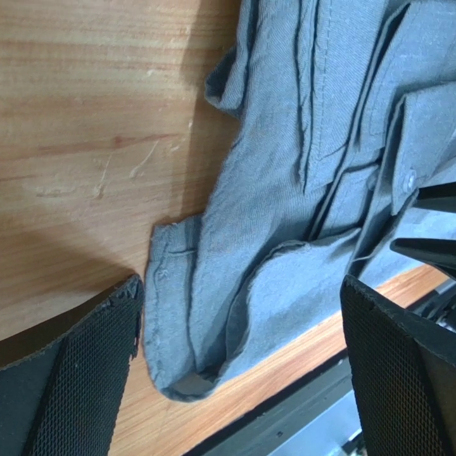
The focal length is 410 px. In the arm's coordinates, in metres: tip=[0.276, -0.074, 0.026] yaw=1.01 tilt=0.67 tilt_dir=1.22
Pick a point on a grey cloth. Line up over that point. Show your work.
Grey cloth: pixel (394, 97)
Going straight down, the gripper lands at: (212, 257)
Offset right in the picture: about 0.087 m
Offset up in the picture: about 0.043 m
Picture right, in the arm's axes = (cos(yaw), sin(yaw)) = (cos(1.01), sin(1.01)) = (0.532, 0.847)
Picture up, in the arm's axes = (-sin(yaw), cos(yaw)) = (-0.847, 0.532)
Move = offset right * picture right + offset up * picture up = 0.087 * (0.532, 0.847) + 0.043 * (-0.847, 0.532) = (0.010, 0.097) m
Target = tip + move = (0.276, -0.074) + (0.010, 0.097) = (0.286, 0.023) m
Distance to move = sqrt(0.010^2 + 0.097^2) = 0.098 m
Lined up before moving (within 0.02 m)? 0.098 >= 0.02, so no
